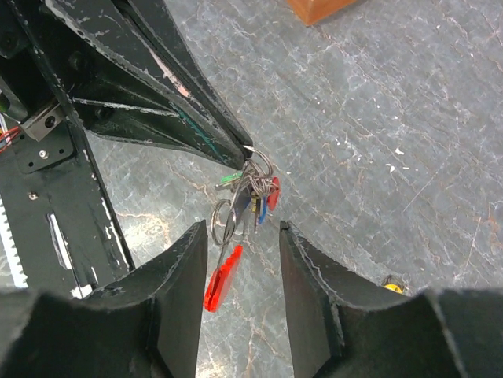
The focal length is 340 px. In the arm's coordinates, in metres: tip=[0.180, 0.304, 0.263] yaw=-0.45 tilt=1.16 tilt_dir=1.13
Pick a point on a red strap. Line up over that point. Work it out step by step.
Red strap: at (222, 276)
Spot straight below the gripper: (248, 264)
Gap right in the image ≈ -0.012 m
Gap up in the image ≈ -0.019 m
Image right, in the arm's axes = (cos(yaw), sin(yaw)) = (cos(-0.45), sin(-0.45)) = (0.900, -0.435)
Image up, in the arm's axes = (-sin(yaw), cos(yaw)) = (0.435, 0.900)
Move = gap right × image right + gap up × image up = -0.012 × (0.900, -0.435) + (-0.019) × (0.435, 0.900) = (-0.019, -0.012) m
New position = tip + move = (0.180, 0.304) + (-0.019, -0.012) = (0.161, 0.292) m
Length of the move = √((-0.019)² + (-0.012)²) = 0.022 m
Lined up before the move (within 0.02 m)? 0.022 ≥ 0.02, so no
